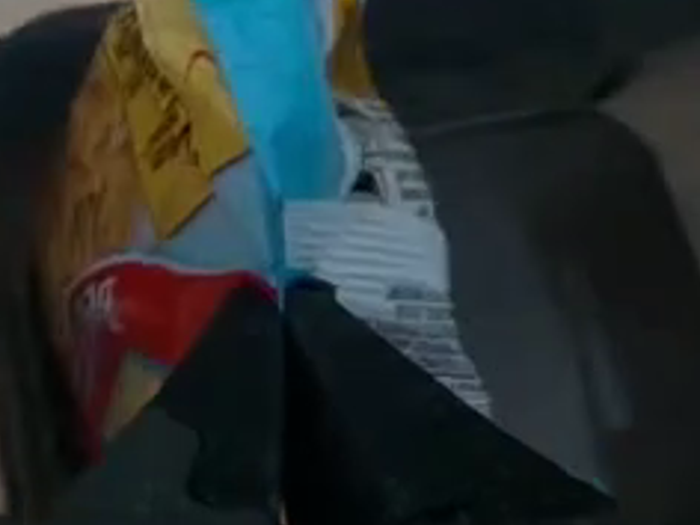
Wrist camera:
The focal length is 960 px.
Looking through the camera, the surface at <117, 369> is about 113 mm away.
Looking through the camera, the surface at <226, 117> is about 106 mm away.
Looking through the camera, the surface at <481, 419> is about 76 mm away.
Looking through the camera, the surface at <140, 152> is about 115 mm away.
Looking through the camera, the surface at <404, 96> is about 252 mm away.
